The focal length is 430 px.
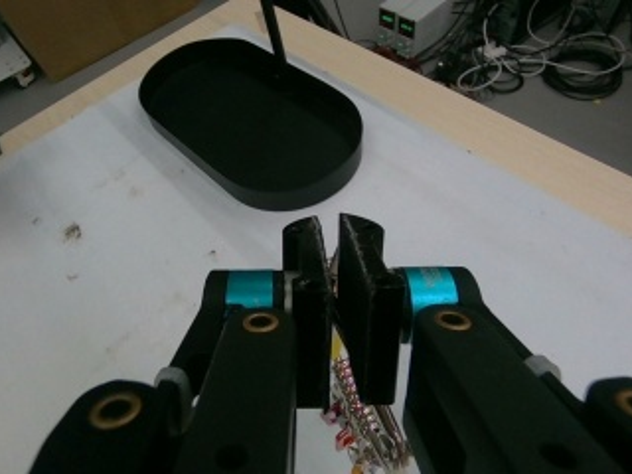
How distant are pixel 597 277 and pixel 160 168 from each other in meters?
0.411

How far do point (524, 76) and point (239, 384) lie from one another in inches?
62.41

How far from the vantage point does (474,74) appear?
1415mm

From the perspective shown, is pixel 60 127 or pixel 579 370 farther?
pixel 60 127

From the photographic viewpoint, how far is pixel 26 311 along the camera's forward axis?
1.221 ft

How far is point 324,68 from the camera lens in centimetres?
54.6

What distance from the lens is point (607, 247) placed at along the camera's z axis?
35.4cm

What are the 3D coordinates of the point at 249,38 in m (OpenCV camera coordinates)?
(-0.090, -0.269, 0.575)

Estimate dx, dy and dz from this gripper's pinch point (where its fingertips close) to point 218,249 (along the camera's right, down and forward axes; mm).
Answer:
(-90, 5, 276)

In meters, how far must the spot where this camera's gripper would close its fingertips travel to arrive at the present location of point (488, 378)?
0.060

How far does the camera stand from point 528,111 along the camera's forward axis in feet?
4.310

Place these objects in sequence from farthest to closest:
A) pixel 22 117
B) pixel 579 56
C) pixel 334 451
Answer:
pixel 22 117
pixel 579 56
pixel 334 451

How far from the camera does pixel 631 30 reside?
1.408 metres

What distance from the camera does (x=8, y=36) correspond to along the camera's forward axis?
5.998 ft

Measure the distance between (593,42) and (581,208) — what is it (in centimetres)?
133.4

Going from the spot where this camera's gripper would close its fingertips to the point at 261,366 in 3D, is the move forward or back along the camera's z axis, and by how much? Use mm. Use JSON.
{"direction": "back", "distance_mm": 54}

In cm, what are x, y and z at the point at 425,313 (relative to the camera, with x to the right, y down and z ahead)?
(1.8, 1.3, 7.3)

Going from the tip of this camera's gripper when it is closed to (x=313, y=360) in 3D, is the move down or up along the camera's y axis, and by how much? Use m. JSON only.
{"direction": "down", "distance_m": 0.018}

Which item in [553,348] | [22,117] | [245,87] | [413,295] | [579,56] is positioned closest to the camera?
[413,295]

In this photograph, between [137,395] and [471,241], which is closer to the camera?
[137,395]

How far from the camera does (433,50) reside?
1496 mm

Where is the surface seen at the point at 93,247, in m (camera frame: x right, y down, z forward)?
(-0.218, 0.011, 0.405)

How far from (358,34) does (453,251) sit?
5.181 feet

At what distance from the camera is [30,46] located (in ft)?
5.277

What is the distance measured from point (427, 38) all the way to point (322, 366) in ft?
5.240

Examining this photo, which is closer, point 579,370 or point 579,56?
point 579,370

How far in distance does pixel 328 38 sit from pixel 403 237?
0.346 m
